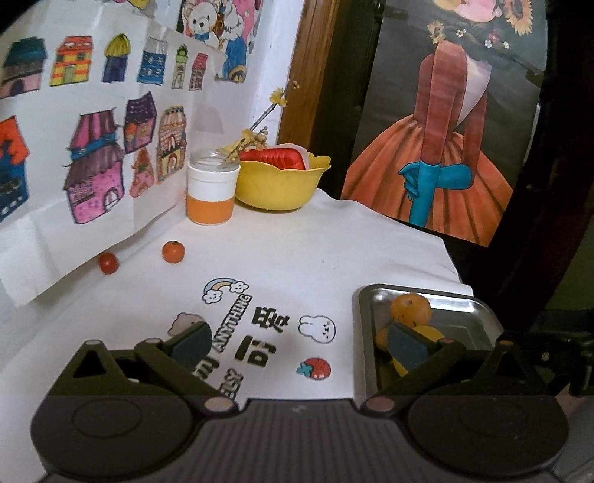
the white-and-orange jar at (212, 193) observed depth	39 centimetres
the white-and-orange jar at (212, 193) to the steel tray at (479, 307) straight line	42 centimetres
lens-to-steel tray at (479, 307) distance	33 centimetres
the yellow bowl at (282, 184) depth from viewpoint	44 centimetres
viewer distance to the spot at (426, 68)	61 centimetres
